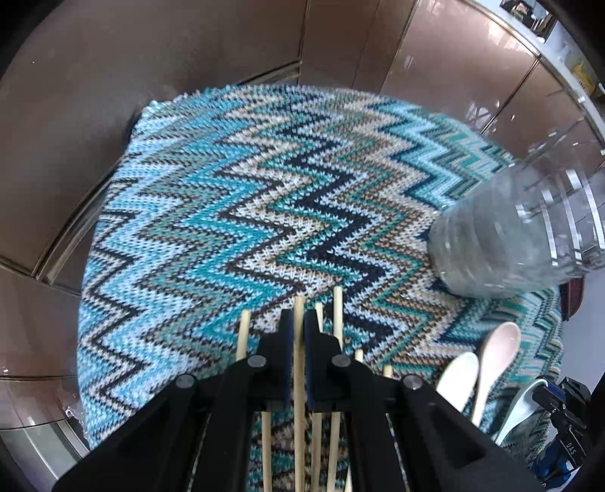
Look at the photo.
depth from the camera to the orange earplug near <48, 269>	Orange earplug not visible
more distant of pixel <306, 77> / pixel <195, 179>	Pixel <306, 77>
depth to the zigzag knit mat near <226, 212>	161 millimetres
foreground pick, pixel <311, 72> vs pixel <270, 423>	Pixel <270, 423>
